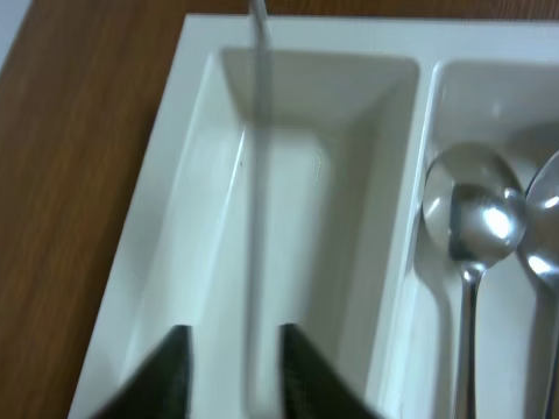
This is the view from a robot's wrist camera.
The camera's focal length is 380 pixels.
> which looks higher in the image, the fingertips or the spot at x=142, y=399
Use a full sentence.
In the image, the fingertips appear higher than the spot at x=142, y=399.
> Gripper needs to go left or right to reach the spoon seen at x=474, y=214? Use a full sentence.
Horizontally, the spoon seen at x=474, y=214 is offset from the gripper to the right.
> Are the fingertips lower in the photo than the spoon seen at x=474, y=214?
Yes.
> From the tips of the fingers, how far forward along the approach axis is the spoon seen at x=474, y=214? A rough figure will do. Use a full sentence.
Ignoring sideways offset, the spoon seen at x=474, y=214 is ahead of the fingertips along the gripper's axis by 0.09 m.
